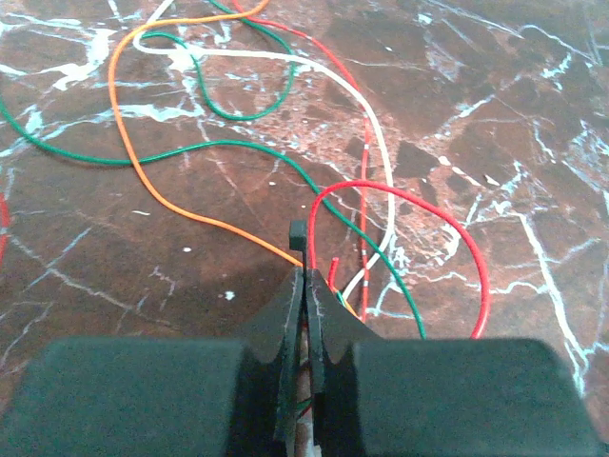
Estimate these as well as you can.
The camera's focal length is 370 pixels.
How far into the scene is the surface at (422, 58), counting from the camera? (in inches)

9.4 inches.

Tell me the distance between the camera and the surface at (557, 22). (in inches)

12.3 inches.

Depth reading at the surface at (458, 182)? (in inches)

8.1 inches.

Of the two, the surface at (112, 253) and the surface at (354, 34), which is closest to the camera?

The surface at (112, 253).

Checking: how far is the surface at (62, 152) from my camera right now? (in inches)

5.7 inches.

How far is the surface at (409, 181) from where the picture was taken? (in inches)

7.7 inches.

